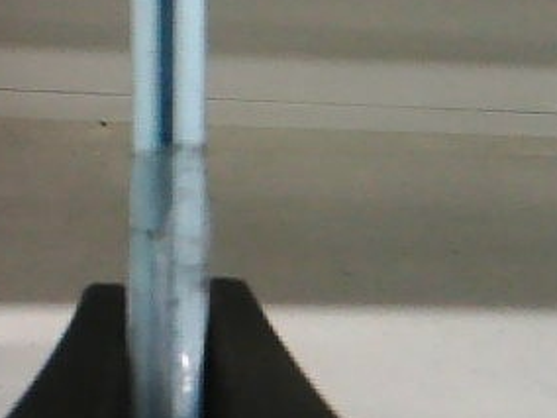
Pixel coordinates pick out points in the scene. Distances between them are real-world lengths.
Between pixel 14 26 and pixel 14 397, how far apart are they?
0.821ft

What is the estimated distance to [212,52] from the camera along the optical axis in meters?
0.597

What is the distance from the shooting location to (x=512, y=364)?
0.477 metres

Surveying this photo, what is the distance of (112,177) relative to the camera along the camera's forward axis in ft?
1.859

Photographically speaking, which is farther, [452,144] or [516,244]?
[452,144]

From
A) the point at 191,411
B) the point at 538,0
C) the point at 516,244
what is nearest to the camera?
the point at 191,411

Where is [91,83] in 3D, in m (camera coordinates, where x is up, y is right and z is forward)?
(0.078, -0.116, 0.595)

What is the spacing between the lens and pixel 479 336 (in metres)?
0.491

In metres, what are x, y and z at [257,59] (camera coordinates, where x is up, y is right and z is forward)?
(0.096, -0.012, 0.621)

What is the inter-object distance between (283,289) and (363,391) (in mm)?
74

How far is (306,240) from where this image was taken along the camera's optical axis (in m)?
0.539

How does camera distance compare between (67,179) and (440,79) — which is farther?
(440,79)

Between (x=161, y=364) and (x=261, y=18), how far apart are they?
525mm

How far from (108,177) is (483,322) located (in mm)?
222

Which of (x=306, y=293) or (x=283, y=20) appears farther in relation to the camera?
(x=283, y=20)

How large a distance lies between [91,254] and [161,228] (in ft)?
1.320

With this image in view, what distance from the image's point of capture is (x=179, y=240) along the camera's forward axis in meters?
0.102

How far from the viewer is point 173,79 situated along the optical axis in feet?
0.354

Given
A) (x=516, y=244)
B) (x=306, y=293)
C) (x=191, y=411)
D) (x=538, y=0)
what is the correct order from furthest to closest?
(x=538, y=0)
(x=516, y=244)
(x=306, y=293)
(x=191, y=411)

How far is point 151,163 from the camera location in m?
0.108

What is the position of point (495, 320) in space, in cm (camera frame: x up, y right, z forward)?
(-5.4, 10.6, 50.5)

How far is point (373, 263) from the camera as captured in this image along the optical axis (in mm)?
530

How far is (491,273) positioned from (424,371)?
0.100 meters
